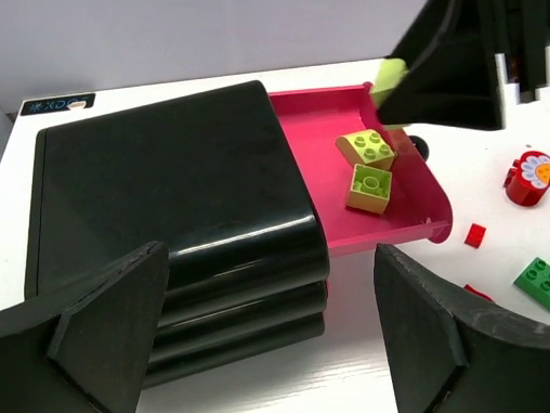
Query: Okay, pixel <264, 183> versus pixel <169, 30>: which one's closer to the camera? Return JSON.
Result: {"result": "pixel <264, 183>"}
Query: Okay, pixel <146, 203> versus pixel <139, 51>: which one's closer to the camera? Return JSON.
Result: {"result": "pixel <146, 203>"}
Query: Okay, pixel <204, 157> versus pixel <272, 69>: which one's closer to the camera? Return JSON.
Result: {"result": "pixel <204, 157>"}
Query: How much distance separates the camera from pixel <115, 76> in mm? Roughly is fine. Return JSON.
Result: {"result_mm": 649}
